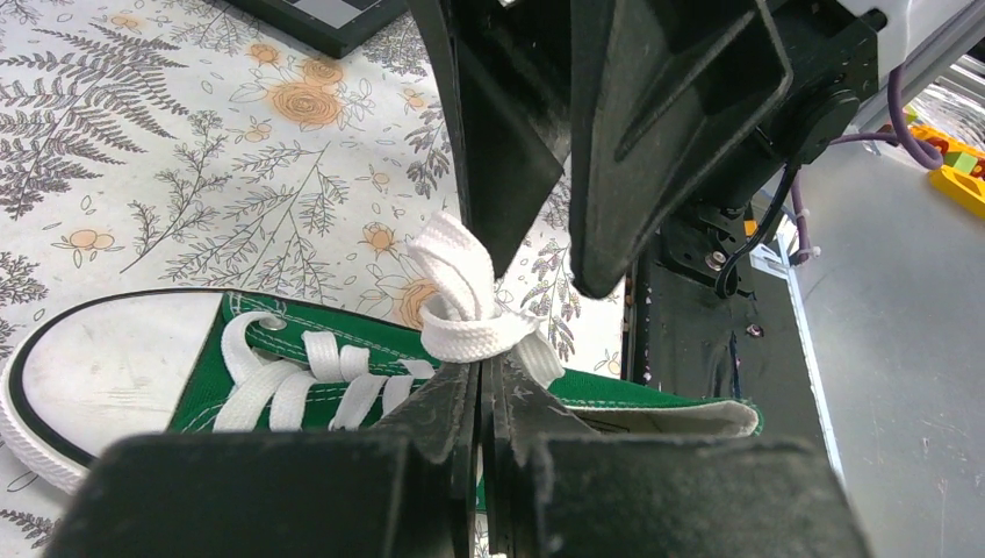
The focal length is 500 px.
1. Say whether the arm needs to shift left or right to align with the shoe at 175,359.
Left!
